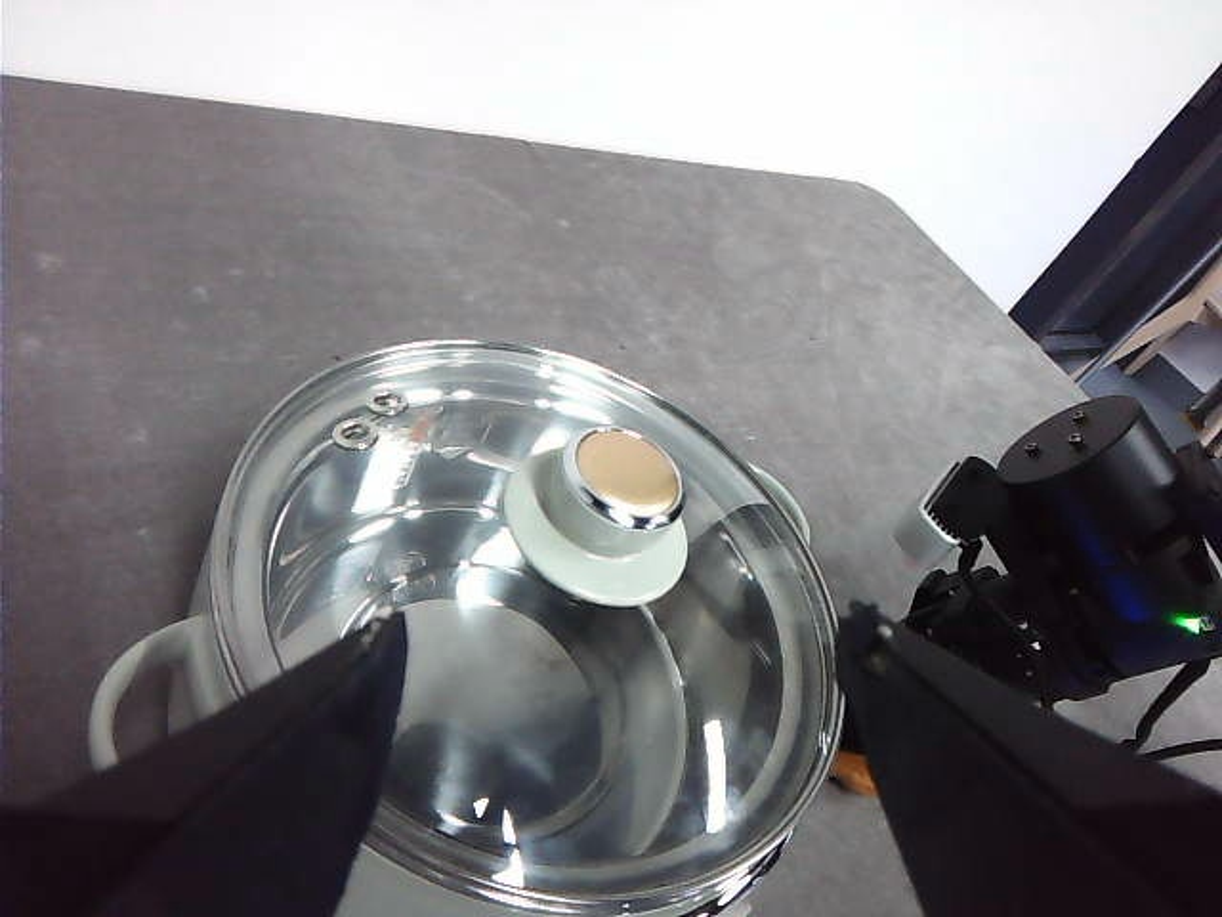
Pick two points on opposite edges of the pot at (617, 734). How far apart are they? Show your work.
Physical size: about 22.2 cm
Edges: (226, 490), (790, 830)
Apparent size = sqrt((790 - 226)^2 + (830 - 490)^2) = 659 px
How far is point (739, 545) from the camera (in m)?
0.399
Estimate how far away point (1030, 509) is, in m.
0.377
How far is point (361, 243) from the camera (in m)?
0.626
